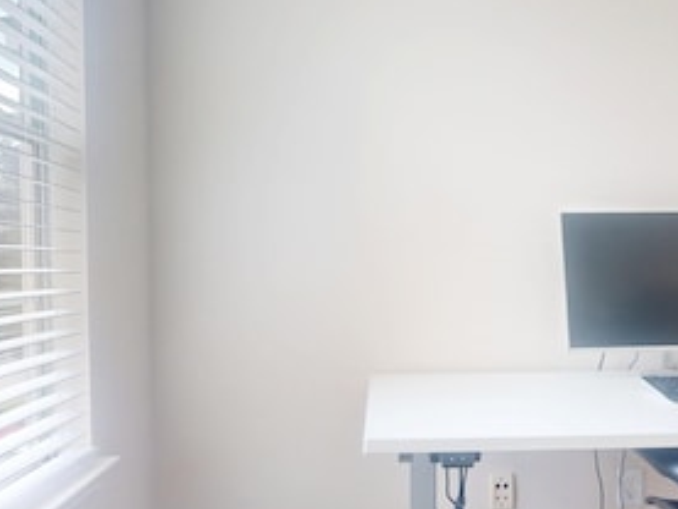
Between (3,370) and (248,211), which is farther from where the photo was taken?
(248,211)

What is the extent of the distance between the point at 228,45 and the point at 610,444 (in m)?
1.59

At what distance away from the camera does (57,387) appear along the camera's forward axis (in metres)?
1.53

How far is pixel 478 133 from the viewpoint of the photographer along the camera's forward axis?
75.3 inches

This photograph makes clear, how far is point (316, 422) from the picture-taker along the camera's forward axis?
6.39 ft

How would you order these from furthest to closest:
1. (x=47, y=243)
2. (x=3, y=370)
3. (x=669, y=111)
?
(x=669, y=111), (x=47, y=243), (x=3, y=370)

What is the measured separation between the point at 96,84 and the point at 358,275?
876 millimetres

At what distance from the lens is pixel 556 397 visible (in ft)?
5.00

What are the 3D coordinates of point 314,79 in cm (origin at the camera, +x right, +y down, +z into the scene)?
(-6, -55, 196)

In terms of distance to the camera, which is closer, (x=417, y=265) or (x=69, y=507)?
(x=69, y=507)

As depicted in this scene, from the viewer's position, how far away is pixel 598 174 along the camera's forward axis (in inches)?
73.7

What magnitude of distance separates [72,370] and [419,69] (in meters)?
1.30

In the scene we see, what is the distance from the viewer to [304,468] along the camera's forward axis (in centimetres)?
195

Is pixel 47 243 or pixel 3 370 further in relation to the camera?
pixel 47 243

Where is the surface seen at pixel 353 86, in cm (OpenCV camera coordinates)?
(7, -53, 195)

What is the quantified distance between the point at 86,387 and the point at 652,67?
1.90 m

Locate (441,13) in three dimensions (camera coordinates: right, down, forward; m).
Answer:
(0.34, -0.77, 1.93)

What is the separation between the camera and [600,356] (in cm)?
185

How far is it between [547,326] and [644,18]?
106cm

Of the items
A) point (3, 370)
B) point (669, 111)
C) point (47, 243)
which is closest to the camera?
point (3, 370)

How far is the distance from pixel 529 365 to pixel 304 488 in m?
0.82

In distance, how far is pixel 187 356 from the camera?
78.3 inches

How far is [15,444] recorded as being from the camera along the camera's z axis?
1318 millimetres
